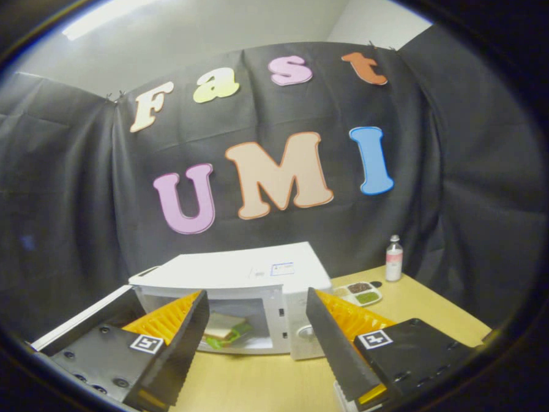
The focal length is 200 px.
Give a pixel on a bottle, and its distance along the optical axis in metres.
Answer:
(393, 258), 0.590 metres

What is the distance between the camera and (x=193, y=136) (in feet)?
2.39

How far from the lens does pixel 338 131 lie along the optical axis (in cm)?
72.1

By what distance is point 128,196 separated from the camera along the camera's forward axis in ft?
2.26

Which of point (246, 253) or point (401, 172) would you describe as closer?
point (246, 253)

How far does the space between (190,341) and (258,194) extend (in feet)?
2.27

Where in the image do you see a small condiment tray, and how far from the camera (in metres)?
(359,292), 0.583 metres

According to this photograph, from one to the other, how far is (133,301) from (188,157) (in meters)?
0.65

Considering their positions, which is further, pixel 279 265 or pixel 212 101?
pixel 212 101

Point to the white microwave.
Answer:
(230,272)

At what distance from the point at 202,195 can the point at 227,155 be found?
0.21 m

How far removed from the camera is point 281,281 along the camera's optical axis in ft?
1.09

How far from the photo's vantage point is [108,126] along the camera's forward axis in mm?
661

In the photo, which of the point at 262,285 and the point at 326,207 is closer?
the point at 262,285

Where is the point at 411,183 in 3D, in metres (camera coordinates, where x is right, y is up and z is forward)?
(0.602, 0.113, 0.692)

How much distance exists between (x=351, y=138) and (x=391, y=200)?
33.6cm

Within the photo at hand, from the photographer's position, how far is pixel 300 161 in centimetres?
74.2

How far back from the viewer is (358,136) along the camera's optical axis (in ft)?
2.35

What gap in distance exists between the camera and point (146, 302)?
31.5cm

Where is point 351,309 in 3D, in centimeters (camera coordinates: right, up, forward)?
(5.3, -7.7, 10.6)
